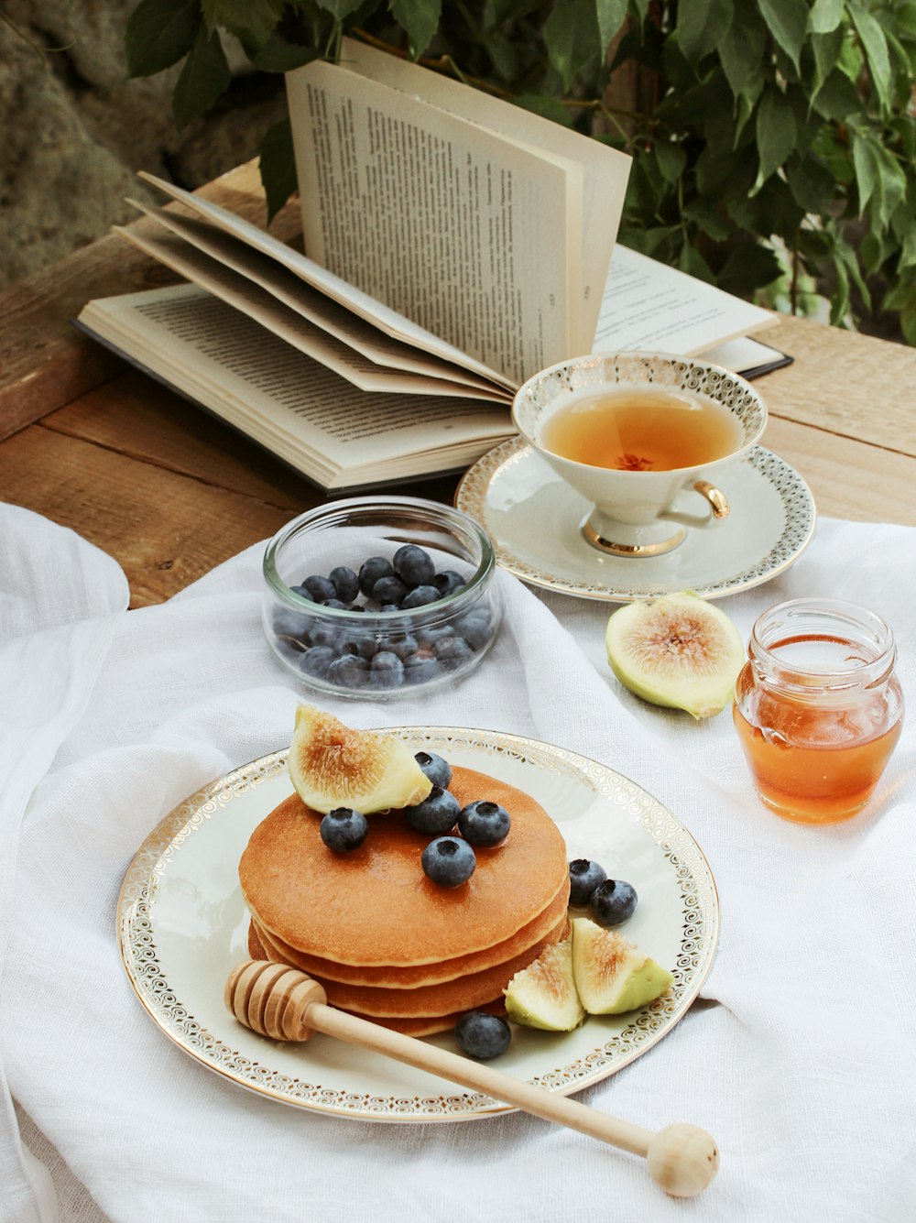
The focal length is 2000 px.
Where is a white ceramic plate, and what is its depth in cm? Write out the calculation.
Pixel: (368, 1084)
Edges: (124, 956), (715, 902)
Size in the image = sqrt((715 - 124)**2 + (956 - 902)**2) = 593 px
Real size ~ 18.7 cm
Depth = focal length * real size / size in the image = 2000 * 18.7 / 593 = 63.1 cm
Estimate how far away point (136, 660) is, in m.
0.764
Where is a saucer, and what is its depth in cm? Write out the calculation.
Pixel: (597, 575)
Edges: (455, 504), (810, 539)
Size in the image = sqrt((810 - 455)**2 + (539 - 504)**2) = 357 px
Real size ~ 14.8 cm
Depth = focal length * real size / size in the image = 2000 * 14.8 / 357 = 82.9 cm
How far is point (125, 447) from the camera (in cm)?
92.2
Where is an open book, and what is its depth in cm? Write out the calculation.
Pixel: (405, 280)
Edges: (82, 324), (767, 314)
Size in the image = sqrt((767 - 82)**2 + (324 - 314)**2) = 685 px
Real size ~ 31.4 cm
Depth = focal length * real size / size in the image = 2000 * 31.4 / 685 = 91.7 cm
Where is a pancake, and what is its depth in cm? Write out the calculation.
Pixel: (398, 887)
Edges: (244, 894), (566, 872)
Size in the image = sqrt((566 - 244)**2 + (894 - 872)**2) = 323 px
Real size ~ 9.8 cm
Depth = focal length * real size / size in the image = 2000 * 9.8 / 323 = 60.7 cm
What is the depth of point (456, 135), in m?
0.882
